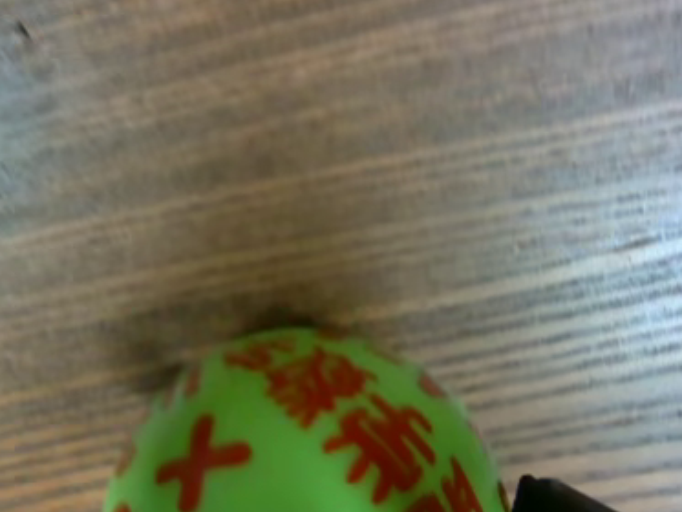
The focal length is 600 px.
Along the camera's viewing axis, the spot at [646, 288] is 12.4 cm out.
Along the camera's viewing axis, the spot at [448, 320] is 12.2 cm out.
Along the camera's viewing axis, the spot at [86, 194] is 10.4 cm out.
